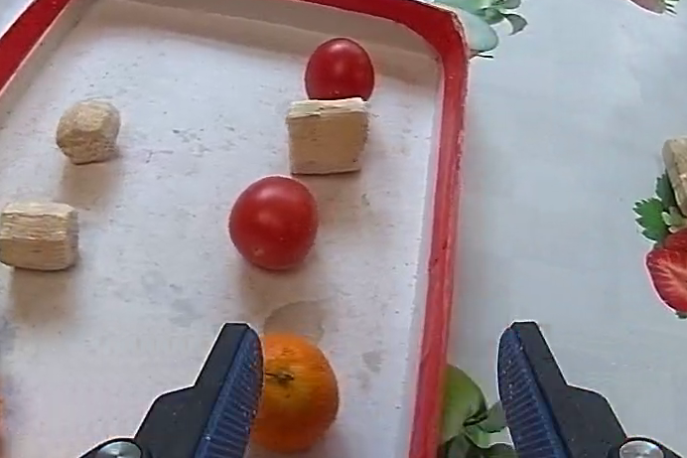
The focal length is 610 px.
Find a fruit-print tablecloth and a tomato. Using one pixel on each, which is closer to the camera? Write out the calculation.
Fruit-print tablecloth: at (589, 85), depth: about 33.0 cm
Tomato: at (341, 68), depth: about 25.7 cm
Depths: 25.7 < 33.0
Closer: tomato
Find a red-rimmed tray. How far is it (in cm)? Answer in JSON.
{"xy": [446, 165], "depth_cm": 24.5}
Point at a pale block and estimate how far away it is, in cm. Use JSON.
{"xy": [328, 137], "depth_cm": 23.8}
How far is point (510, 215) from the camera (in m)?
0.261
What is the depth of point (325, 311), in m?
0.215
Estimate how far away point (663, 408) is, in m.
0.211
